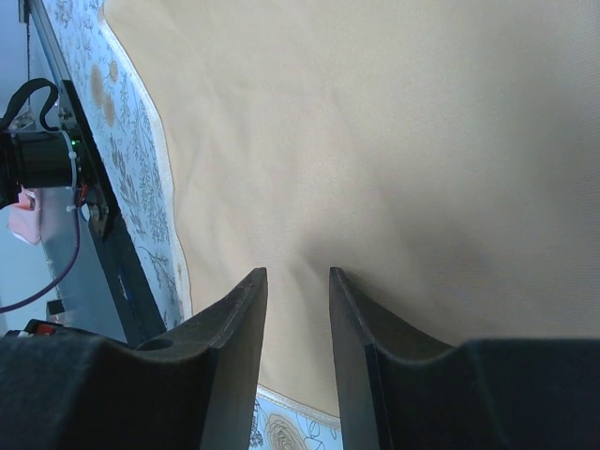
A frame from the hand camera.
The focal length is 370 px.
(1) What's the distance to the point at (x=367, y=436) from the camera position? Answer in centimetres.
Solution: Roughly 7.0 cm from the viewpoint.
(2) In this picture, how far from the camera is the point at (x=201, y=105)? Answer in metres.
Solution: It's about 0.211 m away.
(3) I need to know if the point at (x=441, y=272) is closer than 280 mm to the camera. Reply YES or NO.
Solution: YES
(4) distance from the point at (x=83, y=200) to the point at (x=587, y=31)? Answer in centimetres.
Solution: Close to 47.8 cm.
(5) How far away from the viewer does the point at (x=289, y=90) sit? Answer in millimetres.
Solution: The point at (x=289, y=90) sits about 156 mm away.
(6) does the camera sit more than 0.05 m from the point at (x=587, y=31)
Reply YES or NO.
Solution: YES
